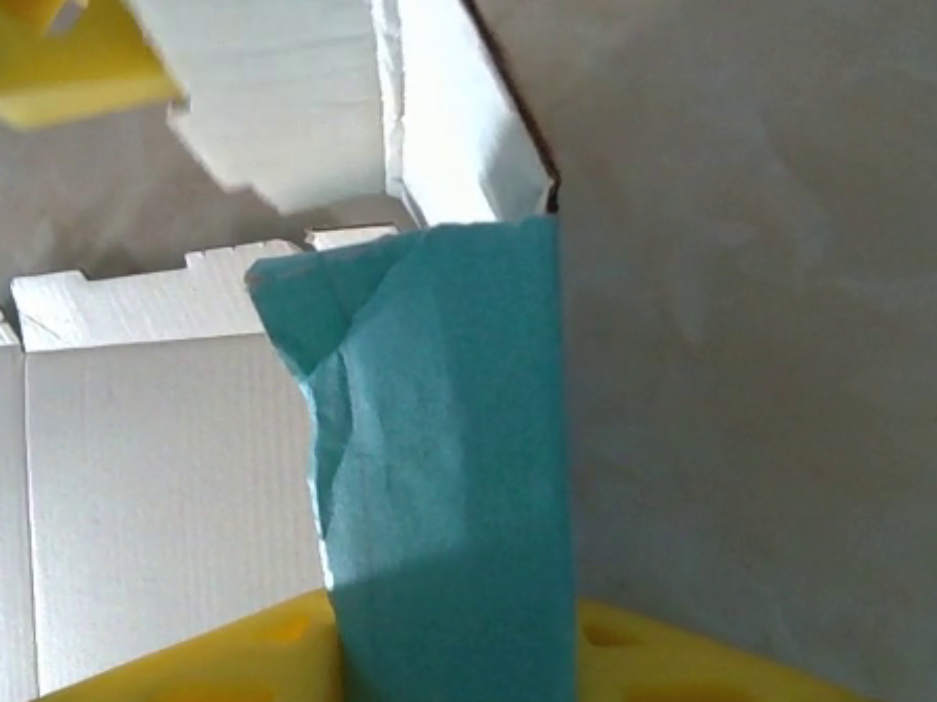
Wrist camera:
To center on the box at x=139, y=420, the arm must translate left.
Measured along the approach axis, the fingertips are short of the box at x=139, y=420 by 0.137 m.
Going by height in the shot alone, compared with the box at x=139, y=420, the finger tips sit lower.
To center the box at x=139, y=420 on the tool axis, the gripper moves 0.090 m to the left and 0.058 m down.
